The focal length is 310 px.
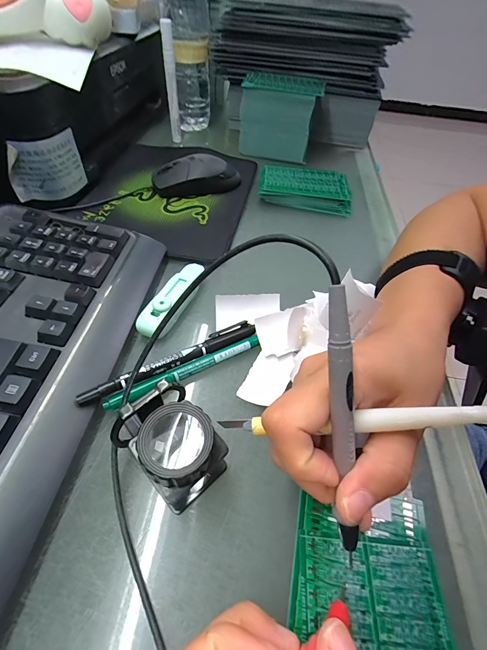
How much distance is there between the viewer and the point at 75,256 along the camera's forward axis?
10.58 inches

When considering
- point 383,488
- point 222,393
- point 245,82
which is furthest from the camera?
point 245,82

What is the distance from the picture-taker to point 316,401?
135 millimetres

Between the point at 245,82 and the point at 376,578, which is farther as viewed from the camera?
the point at 245,82

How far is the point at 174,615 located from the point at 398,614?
10.9 cm

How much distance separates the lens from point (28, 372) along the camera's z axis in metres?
0.199

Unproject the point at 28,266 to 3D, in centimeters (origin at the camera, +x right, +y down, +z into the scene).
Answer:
(-17.5, -4.8, 25.4)

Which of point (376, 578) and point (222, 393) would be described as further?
point (222, 393)

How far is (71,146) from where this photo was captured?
1.128ft

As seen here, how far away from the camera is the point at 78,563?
16.4cm

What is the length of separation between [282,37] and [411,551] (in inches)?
23.90

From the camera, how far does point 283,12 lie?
0.425 m

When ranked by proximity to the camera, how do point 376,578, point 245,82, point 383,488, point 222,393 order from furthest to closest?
point 245,82 → point 222,393 → point 376,578 → point 383,488

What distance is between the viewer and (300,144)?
0.471m

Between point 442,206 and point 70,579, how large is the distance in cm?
39.0

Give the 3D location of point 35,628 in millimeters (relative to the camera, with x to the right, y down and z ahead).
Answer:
(-98, 144, 148)

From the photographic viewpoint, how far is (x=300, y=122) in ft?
1.463

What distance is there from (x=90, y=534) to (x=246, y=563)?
0.087 m

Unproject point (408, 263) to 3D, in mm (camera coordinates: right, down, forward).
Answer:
(134, -50, 253)

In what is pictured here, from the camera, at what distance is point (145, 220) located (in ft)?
1.200

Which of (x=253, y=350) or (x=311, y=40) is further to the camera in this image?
(x=311, y=40)

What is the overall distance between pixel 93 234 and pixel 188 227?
0.108 meters

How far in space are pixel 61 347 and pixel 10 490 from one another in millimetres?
91
